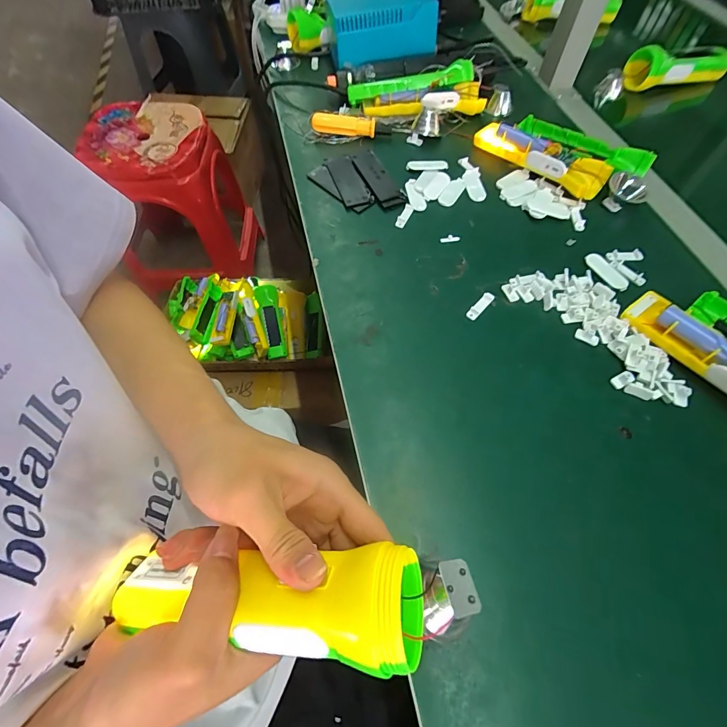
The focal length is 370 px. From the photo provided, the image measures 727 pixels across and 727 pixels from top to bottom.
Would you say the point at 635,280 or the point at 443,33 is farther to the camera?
the point at 443,33

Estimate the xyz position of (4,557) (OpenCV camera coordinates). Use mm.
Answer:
(-150, 81, 157)

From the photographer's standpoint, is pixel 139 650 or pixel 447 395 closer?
pixel 139 650

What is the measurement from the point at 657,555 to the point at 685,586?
0.021m

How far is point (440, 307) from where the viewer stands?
1.160 ft

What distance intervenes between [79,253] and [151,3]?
1.661 metres

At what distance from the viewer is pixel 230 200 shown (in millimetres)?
1345

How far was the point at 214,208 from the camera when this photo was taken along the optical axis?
107.2 cm

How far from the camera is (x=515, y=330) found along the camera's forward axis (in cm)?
34.2

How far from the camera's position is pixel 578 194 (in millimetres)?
420

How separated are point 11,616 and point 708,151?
109.9 cm

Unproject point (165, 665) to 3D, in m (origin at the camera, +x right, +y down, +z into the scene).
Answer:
(-0.084, 0.128, 0.158)

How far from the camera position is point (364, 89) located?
1.556 feet

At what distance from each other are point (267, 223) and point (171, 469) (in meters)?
1.546

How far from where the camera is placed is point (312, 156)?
47.1cm

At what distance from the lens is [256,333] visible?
79.1cm

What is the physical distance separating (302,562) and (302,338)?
69.9 centimetres

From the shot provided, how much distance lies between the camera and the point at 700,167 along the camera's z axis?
0.712 m

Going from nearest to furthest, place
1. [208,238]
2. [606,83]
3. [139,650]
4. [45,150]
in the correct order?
[139,650], [45,150], [606,83], [208,238]

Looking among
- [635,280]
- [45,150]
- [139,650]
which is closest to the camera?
[139,650]

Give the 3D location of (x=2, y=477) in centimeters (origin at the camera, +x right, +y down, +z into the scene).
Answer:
(-16.6, 5.2, 17.1)

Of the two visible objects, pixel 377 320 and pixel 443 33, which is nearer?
pixel 377 320

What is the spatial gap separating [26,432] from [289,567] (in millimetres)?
146
